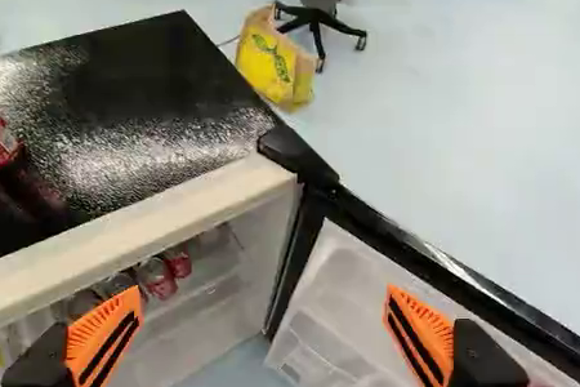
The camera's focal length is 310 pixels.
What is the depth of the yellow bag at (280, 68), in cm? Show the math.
Physical size ≈ 50.1 cm
Endpoints: (243, 24), (307, 101)
Size in pixels = √((307 - 243)² + (101 - 24)²) = 100 px
Distance = focal length × physical size / size in pixels = 310 × 50.1 / 100 = 155.3 cm
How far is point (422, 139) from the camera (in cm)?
153.6
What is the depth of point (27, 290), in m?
0.258
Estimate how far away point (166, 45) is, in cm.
45.4
